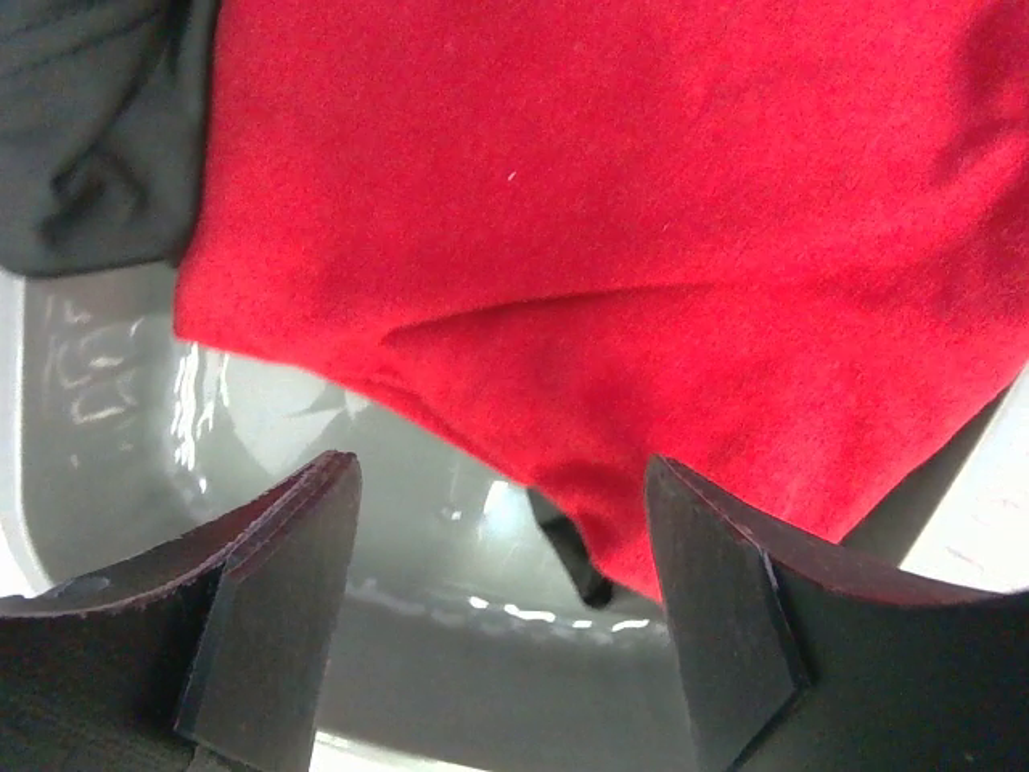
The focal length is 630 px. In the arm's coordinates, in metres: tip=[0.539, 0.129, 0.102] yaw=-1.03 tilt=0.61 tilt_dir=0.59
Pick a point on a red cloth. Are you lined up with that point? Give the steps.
Red cloth: pixel (598, 237)
Going straight down, the gripper lands at: (506, 421)
Error right in the image ~ 0.023 m
Error up in the image ~ 0.052 m
Image right, in the arm's axes = (cos(yaw), sin(yaw)) = (cos(-1.03), sin(-1.03)) = (0.515, -0.857)
Image up, in the arm's axes = (-sin(yaw), cos(yaw)) = (0.857, 0.515)
Move = error right * image right + error up * image up = 0.023 * (0.515, -0.857) + 0.052 * (0.857, 0.515) = (0.056, 0.007) m
Target = tip + move = (0.539, 0.129) + (0.056, 0.007) = (0.595, 0.136) m
Length of the move = sqrt(0.056**2 + 0.007**2) = 0.056 m
Lined up (within 0.02 m)? 0.056 >= 0.02, so no
